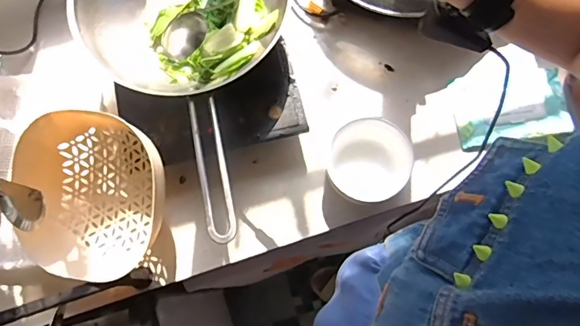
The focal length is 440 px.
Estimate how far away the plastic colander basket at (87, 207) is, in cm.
61.8
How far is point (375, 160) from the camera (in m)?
0.65
